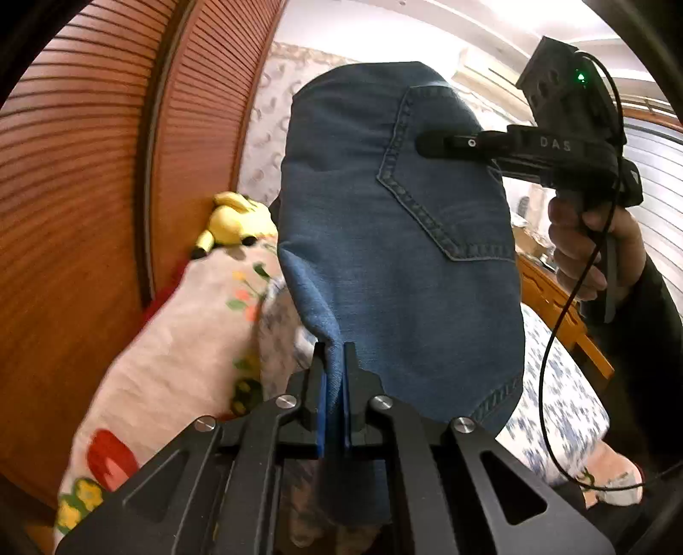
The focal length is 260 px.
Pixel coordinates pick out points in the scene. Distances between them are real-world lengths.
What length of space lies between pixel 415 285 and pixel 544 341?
1.929 feet

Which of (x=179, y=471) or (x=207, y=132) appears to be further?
(x=207, y=132)

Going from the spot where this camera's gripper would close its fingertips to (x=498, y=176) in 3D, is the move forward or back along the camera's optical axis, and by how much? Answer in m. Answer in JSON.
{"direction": "forward", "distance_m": 0.024}

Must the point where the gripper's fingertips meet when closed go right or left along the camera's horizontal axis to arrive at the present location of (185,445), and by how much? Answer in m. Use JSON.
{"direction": "left", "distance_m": 0.041}

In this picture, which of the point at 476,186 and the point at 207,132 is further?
the point at 207,132

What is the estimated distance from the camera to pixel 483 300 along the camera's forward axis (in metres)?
0.147

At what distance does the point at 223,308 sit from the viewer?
670 millimetres

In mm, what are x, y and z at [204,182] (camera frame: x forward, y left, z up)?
(819, 468, 371)

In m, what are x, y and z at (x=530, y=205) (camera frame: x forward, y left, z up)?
(1.789, -1.720, 0.712)

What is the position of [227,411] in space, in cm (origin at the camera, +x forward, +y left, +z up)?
(44.0, 20.5, -23.8)

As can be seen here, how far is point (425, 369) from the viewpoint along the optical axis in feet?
0.451

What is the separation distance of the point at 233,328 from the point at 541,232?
8.003ft

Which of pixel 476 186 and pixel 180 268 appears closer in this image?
pixel 476 186

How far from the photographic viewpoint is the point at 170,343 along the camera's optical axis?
528 mm

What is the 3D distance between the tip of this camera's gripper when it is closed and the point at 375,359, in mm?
24

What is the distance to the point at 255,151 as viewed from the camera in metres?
1.872

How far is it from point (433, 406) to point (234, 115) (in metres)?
1.169

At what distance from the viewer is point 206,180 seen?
2.720 feet

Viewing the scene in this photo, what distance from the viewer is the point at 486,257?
15.3 cm

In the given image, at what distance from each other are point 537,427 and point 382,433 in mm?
372

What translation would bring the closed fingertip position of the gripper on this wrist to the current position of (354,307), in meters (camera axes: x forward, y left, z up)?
(0.014, -0.011, 0.024)

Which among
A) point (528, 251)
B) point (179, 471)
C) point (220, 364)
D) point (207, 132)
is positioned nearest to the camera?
point (179, 471)

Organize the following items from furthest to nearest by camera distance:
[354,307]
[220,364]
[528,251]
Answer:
[528,251] → [220,364] → [354,307]

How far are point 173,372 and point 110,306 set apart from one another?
23.8 centimetres

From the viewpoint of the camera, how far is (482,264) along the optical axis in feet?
0.503

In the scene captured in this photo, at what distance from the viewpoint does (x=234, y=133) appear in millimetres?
943

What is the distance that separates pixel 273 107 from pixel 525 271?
7.502ft
